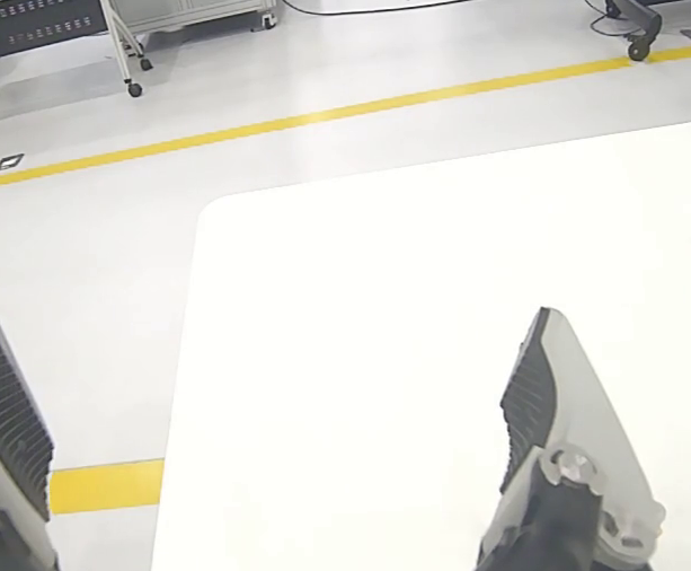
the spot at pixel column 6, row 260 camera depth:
1.7 metres
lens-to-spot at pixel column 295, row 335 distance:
0.4 metres
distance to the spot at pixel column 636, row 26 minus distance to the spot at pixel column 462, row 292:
1.9 metres
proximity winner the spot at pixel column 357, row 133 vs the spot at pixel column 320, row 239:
the spot at pixel column 320, row 239
